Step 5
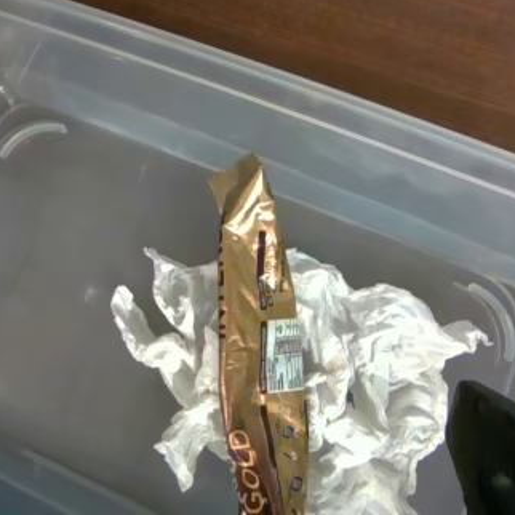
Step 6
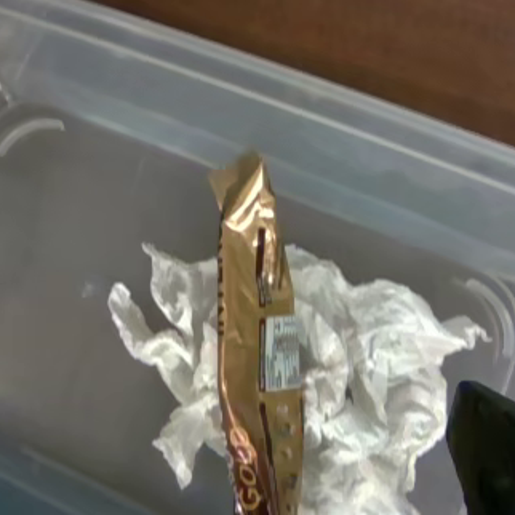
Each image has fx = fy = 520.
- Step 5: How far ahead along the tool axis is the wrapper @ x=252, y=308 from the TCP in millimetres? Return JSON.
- {"estimate_mm": 105}
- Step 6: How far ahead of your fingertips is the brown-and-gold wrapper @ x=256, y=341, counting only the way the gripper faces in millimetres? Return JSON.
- {"estimate_mm": 98}
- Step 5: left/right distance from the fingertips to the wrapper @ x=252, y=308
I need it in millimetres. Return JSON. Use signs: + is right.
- {"right_mm": 21}
